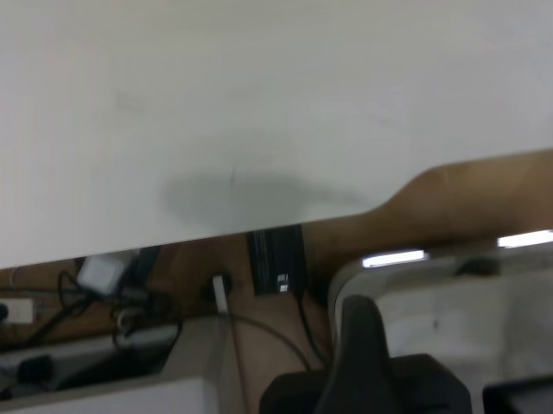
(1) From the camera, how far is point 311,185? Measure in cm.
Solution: Its depth is about 36.5cm.
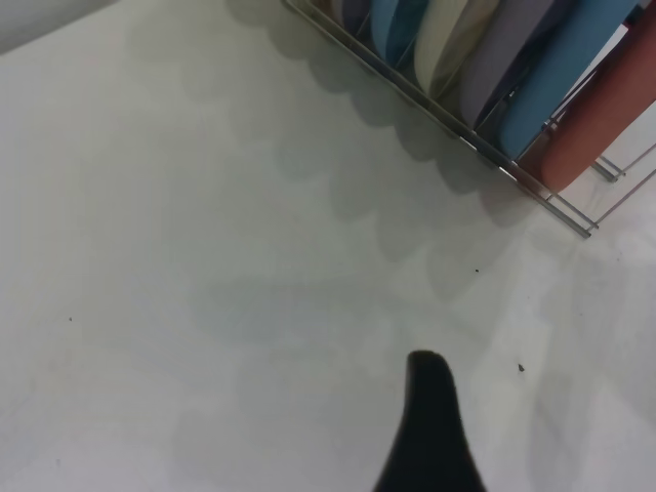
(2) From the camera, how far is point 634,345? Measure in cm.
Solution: Its depth is about 41.3cm.
